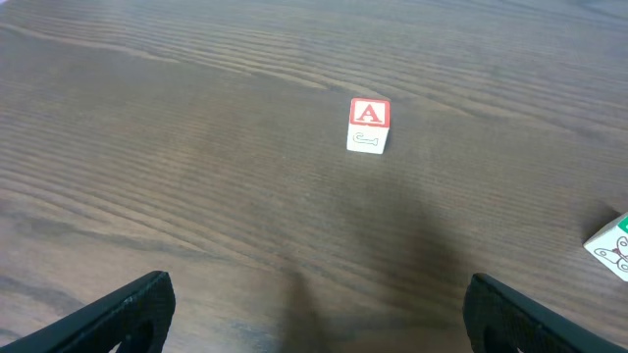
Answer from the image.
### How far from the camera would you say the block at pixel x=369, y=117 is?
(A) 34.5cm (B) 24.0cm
B

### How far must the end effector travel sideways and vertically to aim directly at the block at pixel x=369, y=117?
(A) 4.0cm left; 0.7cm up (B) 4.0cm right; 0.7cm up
B

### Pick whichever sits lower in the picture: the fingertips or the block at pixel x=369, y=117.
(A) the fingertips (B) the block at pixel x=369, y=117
A

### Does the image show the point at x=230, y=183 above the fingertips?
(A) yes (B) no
A

